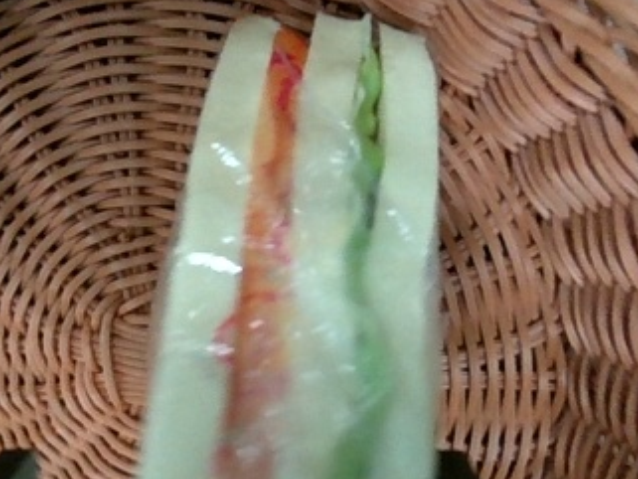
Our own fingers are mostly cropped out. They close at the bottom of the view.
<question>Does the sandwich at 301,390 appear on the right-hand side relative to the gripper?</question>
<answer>yes</answer>
